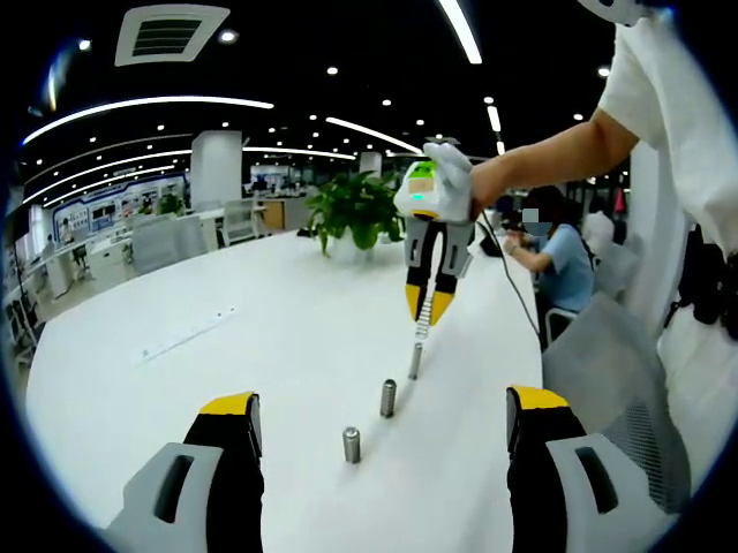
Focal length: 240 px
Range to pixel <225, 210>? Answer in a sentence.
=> Measured from the camera, pixel <225, 210> is 2.42 m away.
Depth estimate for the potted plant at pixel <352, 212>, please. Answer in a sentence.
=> The potted plant at pixel <352, 212> is at a depth of 0.70 m.
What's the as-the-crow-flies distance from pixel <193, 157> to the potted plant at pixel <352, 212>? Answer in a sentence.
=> A straight line from pixel <193, 157> to the potted plant at pixel <352, 212> would be 5.93 m long.
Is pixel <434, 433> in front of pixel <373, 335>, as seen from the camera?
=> Yes
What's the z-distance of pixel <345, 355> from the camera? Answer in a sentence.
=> The range from the camera to pixel <345, 355> is 0.38 m.
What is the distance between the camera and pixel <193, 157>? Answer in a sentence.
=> The depth of pixel <193, 157> is 3.88 m.
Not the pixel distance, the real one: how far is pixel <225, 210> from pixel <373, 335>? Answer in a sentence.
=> A straight line from pixel <225, 210> to pixel <373, 335> would be 2.86 m long.
